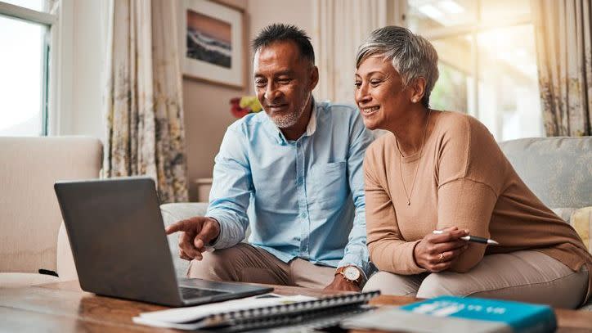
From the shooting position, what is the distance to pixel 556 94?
3.15 meters

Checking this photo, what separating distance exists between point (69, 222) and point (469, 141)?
874 millimetres

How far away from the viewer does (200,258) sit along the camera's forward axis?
1.46 metres

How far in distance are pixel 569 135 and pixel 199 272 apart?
228cm

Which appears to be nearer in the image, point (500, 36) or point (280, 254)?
point (280, 254)

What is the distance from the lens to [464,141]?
4.37ft

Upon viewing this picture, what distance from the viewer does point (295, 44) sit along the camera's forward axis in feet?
6.13

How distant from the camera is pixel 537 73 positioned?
325 centimetres

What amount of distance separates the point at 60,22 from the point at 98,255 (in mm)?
2529

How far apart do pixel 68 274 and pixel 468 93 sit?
2784mm

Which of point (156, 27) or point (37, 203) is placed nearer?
point (37, 203)

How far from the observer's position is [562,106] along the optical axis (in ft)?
10.3

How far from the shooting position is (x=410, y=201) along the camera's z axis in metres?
1.46

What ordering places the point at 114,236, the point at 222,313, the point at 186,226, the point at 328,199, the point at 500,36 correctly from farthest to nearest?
the point at 500,36
the point at 328,199
the point at 186,226
the point at 114,236
the point at 222,313

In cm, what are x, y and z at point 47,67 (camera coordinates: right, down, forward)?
(-139, -55, 325)

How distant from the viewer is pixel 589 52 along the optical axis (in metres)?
3.06

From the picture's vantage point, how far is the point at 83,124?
329cm

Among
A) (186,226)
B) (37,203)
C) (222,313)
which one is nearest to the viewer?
(222,313)

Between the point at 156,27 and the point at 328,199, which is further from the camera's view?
the point at 156,27

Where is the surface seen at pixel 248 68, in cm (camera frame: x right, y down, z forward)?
(-36, -73, 432)

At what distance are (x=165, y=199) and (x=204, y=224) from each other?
189 cm

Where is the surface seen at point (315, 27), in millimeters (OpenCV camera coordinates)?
(131, -949, 3971)

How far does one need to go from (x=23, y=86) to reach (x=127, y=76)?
56 centimetres
